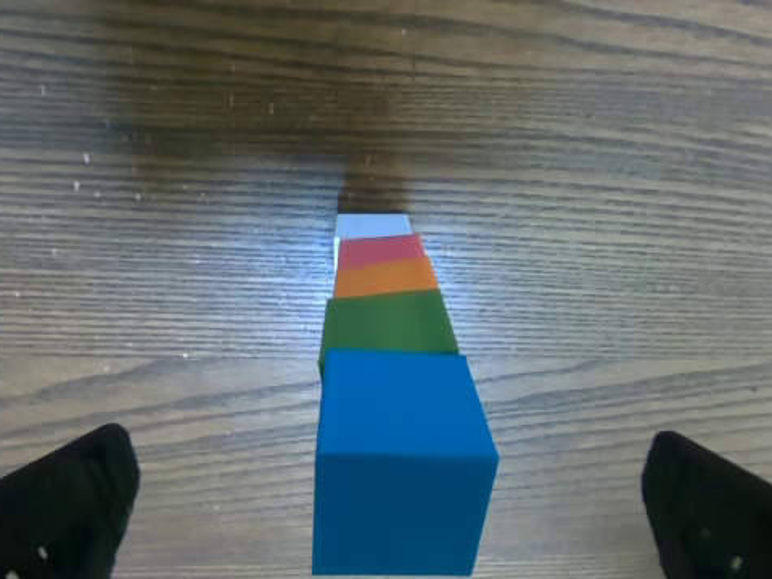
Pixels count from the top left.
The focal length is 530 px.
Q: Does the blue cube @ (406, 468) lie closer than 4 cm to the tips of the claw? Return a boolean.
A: True
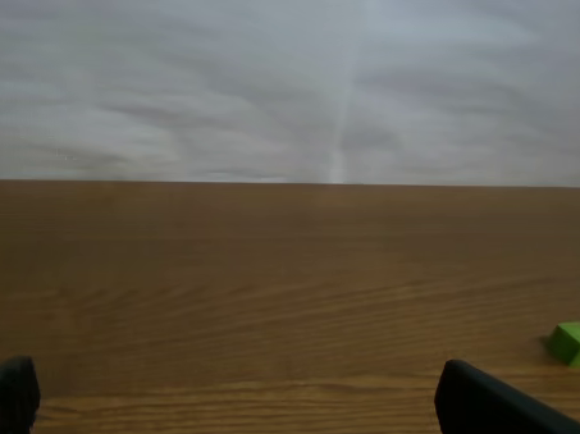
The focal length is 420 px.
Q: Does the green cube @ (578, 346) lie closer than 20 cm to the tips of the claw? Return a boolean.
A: False
